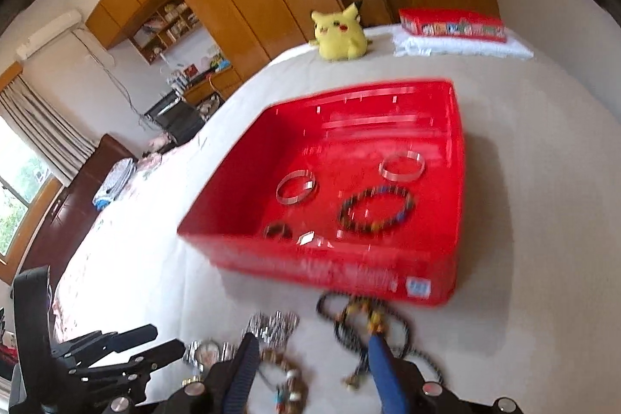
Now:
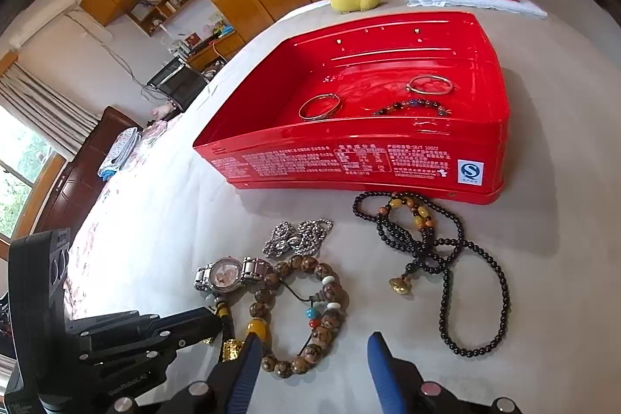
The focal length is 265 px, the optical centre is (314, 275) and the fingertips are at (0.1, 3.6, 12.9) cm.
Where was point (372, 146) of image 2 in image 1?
[331, 262]
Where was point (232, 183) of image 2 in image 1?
[214, 264]
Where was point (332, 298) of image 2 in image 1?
[294, 390]
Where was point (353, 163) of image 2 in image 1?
[316, 271]
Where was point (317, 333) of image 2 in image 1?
out of view
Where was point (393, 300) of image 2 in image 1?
[344, 394]
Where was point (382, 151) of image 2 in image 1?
[340, 266]
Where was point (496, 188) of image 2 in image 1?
[446, 294]
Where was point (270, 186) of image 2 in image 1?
[247, 272]
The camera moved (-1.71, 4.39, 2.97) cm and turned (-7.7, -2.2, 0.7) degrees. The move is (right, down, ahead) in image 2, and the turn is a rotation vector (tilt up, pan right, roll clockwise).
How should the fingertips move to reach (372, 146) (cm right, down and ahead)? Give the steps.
In image 1: (331, 262)
Lens distortion: too large to triangulate
Depth by eye ≈ 13.8 cm
Right of the camera ≈ 3.4 cm
Down from the camera ≈ -7.5 cm
Offset = (right, down, depth) − fingertips = (3.4, -7.5, 13.8) − (0.1, 3.6, 12.9) = (3.3, -11.1, 0.9) cm
If I closed now, would that point be between the fingertips? no
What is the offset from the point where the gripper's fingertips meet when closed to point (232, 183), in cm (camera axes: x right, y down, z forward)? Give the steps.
In image 1: (214, 264)
Lens distortion: too large to triangulate
Depth by eye ≈ 24.4 cm
Right of the camera ≈ -8.2 cm
Down from the camera ≈ -9.1 cm
Offset = (right, down, depth) − fingertips = (-8.2, -9.1, 24.4) − (0.1, 3.6, 12.9) = (-8.3, -12.7, 11.5) cm
If I closed now, would that point be between the fingertips? no
